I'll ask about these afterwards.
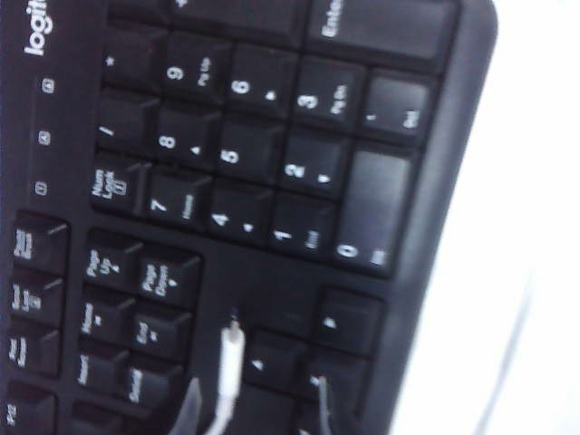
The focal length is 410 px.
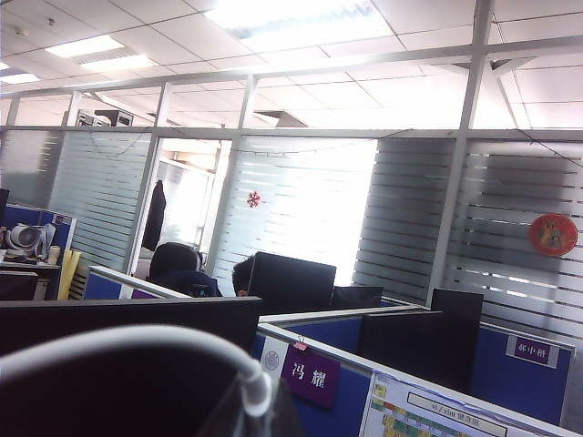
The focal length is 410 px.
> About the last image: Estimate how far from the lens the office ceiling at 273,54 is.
Approximately 2944 millimeters.
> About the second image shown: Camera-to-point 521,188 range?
Looks like 1695 millimeters.
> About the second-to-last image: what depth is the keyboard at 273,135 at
It's roughly 112 millimeters from the lens.
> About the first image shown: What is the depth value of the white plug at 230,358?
I'd estimate 119 millimeters.
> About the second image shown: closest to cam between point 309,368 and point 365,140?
The closer one is point 309,368.
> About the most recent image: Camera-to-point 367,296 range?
Roughly 1713 millimeters.
